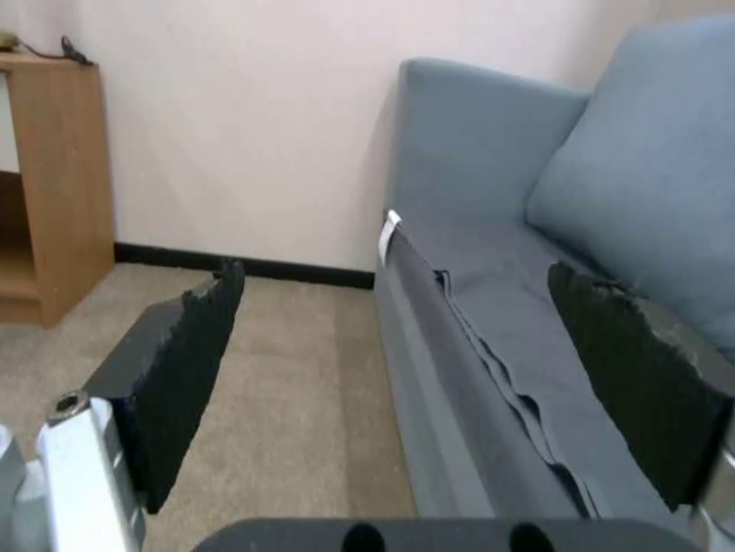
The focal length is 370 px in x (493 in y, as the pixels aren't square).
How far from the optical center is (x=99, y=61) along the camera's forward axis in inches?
39.61

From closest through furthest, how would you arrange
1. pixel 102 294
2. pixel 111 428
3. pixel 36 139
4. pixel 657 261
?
1. pixel 111 428
2. pixel 657 261
3. pixel 36 139
4. pixel 102 294

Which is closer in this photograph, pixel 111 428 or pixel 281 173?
pixel 111 428

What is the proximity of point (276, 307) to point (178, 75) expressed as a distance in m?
0.564

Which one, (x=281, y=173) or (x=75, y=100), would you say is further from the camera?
(x=281, y=173)

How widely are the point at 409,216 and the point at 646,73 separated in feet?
1.879

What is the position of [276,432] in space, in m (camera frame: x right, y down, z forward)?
(-0.184, 0.235, 0.744)

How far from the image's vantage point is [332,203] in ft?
3.960

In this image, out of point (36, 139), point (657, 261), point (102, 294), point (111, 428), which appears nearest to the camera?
point (111, 428)

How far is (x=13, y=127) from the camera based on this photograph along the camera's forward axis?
0.742m

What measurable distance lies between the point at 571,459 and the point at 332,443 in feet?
1.679

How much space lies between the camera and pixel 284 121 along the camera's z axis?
1116 millimetres

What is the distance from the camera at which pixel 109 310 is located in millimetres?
958

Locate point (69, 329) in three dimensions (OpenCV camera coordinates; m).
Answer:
(-0.709, 0.094, 0.874)

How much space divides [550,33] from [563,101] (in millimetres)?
214

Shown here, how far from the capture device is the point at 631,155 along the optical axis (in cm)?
77.2

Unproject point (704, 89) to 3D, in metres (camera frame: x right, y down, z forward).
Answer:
(0.622, -0.259, 0.688)

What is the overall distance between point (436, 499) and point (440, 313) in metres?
0.197

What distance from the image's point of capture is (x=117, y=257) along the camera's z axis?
3.763 ft

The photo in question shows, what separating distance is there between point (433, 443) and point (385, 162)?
79.6 centimetres

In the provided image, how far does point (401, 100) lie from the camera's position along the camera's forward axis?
1065mm

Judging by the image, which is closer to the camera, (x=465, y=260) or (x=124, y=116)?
(x=465, y=260)

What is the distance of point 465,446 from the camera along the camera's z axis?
17.40 inches
